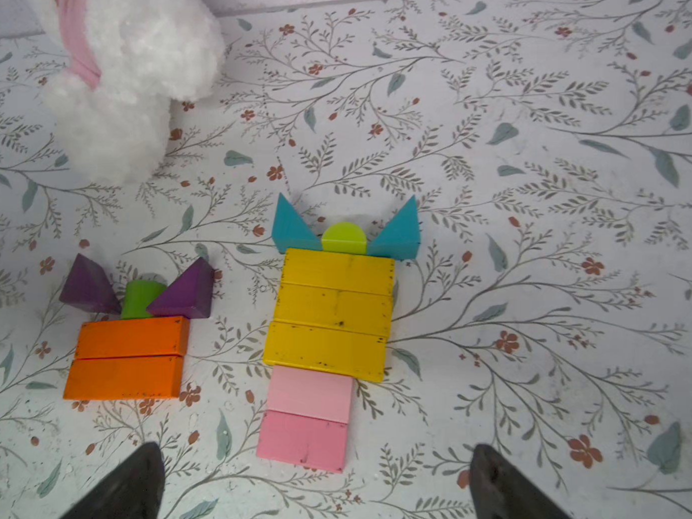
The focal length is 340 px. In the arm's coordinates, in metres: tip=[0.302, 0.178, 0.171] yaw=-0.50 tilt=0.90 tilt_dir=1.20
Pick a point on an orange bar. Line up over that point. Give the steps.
Orange bar: at (139, 337)
Spot straight below the gripper: (353, 450)
Error right in the picture ≈ -0.170 m
Error up in the picture ≈ 0.076 m
Picture right, in the arm's axes = (cos(yaw), sin(yaw)) = (cos(-0.50), sin(-0.50)) = (0.878, -0.479)
Picture up, in the arm's axes = (-sin(yaw), cos(yaw)) = (0.479, 0.878)
Move = error right · picture right + error up · picture up = -0.170 · (0.878, -0.479) + 0.076 · (0.479, 0.878) = (-0.113, 0.148) m
New position = tip + move = (0.302, 0.178) + (-0.113, 0.148) = (0.189, 0.326) m
Distance to move = √((-0.113)² + 0.148²) = 0.186 m
Already lined up (within 0.02 m)? 0.186 ≥ 0.02, so no
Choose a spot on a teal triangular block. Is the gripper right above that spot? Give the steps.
Teal triangular block: at (396, 244)
Spot straight below the gripper: (353, 450)
Error right in the picture ≈ 0.040 m
Error up in the picture ≈ 0.136 m
Picture right, in the arm's axes = (cos(yaw), sin(yaw)) = (cos(-0.50), sin(-0.50)) = (0.878, -0.479)
Picture up, in the arm's axes = (-sin(yaw), cos(yaw)) = (0.479, 0.878)
Move = error right · picture right + error up · picture up = 0.040 · (0.878, -0.479) + 0.136 · (0.479, 0.878) = (0.100, 0.100) m
New position = tip + move = (0.302, 0.178) + (0.100, 0.100) = (0.402, 0.278) m
Distance to move = √(0.100² + 0.100²) = 0.141 m
Lined up (within 0.02 m)? 0.141 ≥ 0.02, so no
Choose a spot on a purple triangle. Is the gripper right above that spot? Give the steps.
Purple triangle: at (186, 298)
Spot straight below the gripper: (353, 450)
Error right in the picture ≈ -0.125 m
Error up in the picture ≈ 0.099 m
Picture right, in the arm's axes = (cos(yaw), sin(yaw)) = (cos(-0.50), sin(-0.50)) = (0.878, -0.479)
Picture up, in the arm's axes = (-sin(yaw), cos(yaw)) = (0.479, 0.878)
Move = error right · picture right + error up · picture up = -0.125 · (0.878, -0.479) + 0.099 · (0.479, 0.878) = (-0.062, 0.147) m
New position = tip + move = (0.302, 0.178) + (-0.062, 0.147) = (0.240, 0.325) m
Distance to move = √((-0.062)² + 0.147²) = 0.160 m
Lined up (within 0.02 m)? 0.160 ≥ 0.02, so no
